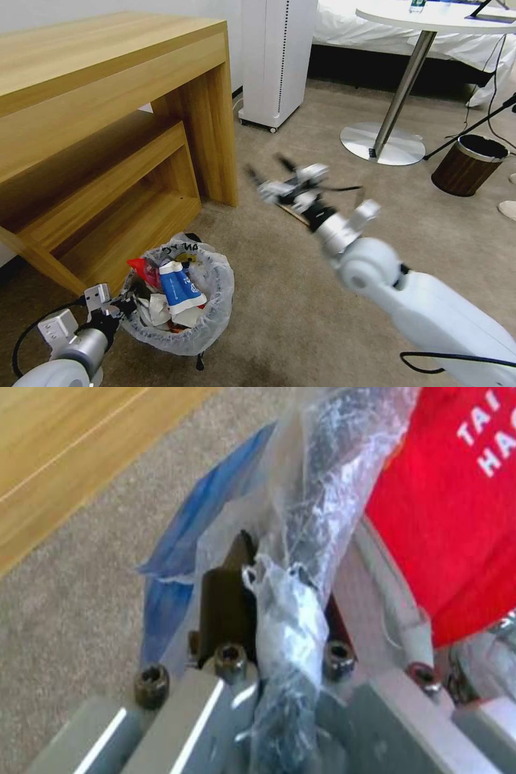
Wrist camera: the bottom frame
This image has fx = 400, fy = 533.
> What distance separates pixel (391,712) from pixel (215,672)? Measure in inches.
1.6 inches
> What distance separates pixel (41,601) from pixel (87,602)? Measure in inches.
1.6 inches
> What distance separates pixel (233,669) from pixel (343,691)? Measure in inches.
1.1 inches
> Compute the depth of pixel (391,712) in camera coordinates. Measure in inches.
3.2 inches
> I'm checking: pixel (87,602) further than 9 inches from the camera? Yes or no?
yes
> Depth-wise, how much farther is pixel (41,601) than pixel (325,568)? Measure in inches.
9.0 inches
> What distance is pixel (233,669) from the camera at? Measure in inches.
3.8 inches
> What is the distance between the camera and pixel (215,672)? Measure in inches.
3.9 inches
